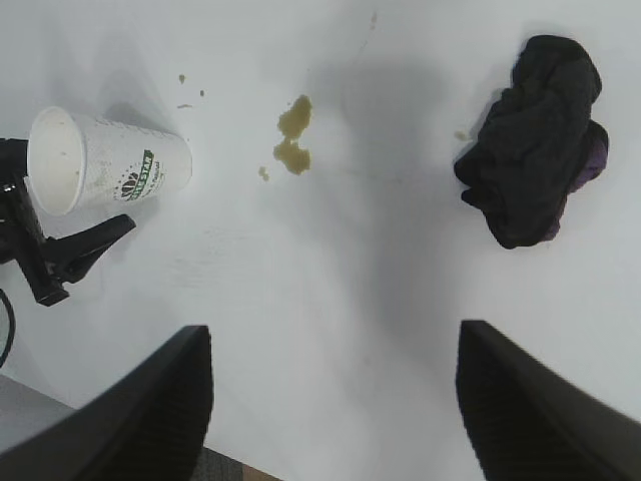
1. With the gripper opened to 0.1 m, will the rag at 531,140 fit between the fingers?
Yep
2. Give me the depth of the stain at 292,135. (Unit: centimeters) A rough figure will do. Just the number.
41
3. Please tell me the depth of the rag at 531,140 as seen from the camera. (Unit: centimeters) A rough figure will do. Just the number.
27
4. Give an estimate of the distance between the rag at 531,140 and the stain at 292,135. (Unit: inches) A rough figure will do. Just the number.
8
